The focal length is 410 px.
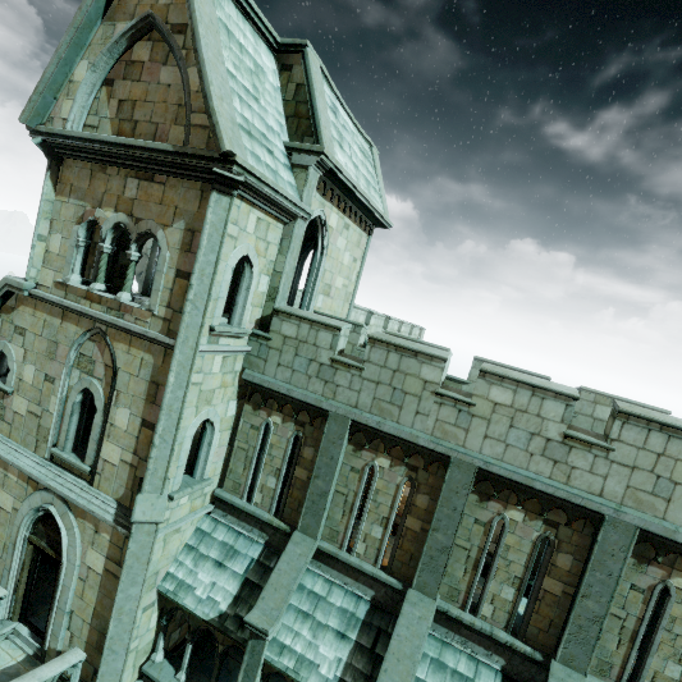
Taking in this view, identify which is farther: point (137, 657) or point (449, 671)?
point (137, 657)

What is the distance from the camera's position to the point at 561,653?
27.2 feet

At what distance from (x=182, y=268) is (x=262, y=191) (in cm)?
259

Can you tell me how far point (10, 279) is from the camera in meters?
11.4

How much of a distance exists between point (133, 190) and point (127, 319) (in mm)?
3148

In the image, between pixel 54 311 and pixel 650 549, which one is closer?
pixel 650 549

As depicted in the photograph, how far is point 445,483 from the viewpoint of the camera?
9.33m

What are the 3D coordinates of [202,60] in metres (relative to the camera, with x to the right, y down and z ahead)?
(-2.79, -5.69, 8.58)

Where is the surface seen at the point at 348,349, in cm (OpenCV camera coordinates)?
(29, 33, 1407)

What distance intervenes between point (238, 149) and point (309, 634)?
440 inches

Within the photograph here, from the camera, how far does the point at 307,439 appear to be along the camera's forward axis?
1099cm

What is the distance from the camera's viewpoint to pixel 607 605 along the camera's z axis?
802 cm

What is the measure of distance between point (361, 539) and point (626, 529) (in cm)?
586

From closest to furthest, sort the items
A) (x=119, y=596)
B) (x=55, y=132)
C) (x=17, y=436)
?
(x=119, y=596) → (x=55, y=132) → (x=17, y=436)

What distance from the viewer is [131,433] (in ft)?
32.9

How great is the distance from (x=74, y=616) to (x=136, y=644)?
1.74 m

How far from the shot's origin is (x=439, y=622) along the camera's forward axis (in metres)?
9.46

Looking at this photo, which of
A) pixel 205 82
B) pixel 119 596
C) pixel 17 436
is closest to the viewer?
pixel 205 82

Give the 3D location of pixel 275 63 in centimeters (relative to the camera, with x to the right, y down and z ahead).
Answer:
(-185, -798, 1209)

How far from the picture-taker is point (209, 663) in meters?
12.6

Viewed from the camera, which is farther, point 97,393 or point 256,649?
point 97,393

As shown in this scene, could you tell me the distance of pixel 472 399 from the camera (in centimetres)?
922

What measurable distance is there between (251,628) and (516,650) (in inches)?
234
